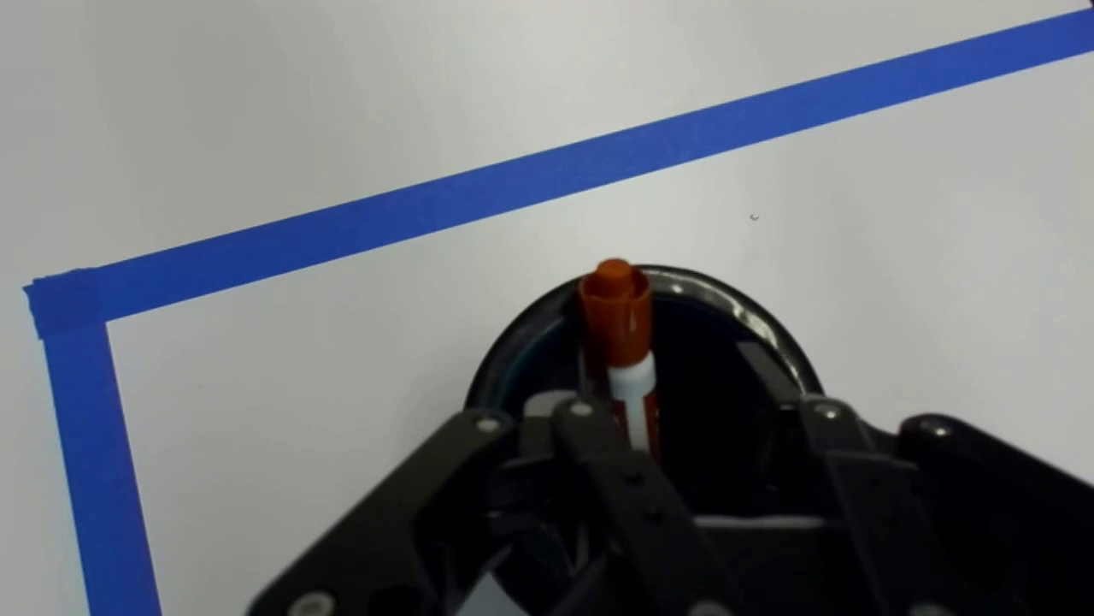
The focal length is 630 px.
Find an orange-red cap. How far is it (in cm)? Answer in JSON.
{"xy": [613, 289], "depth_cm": 15.5}
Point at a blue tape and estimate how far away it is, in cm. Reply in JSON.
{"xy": [115, 559], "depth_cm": 23.1}
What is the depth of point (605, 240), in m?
0.278
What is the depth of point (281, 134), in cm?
27.6
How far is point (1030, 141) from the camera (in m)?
0.309
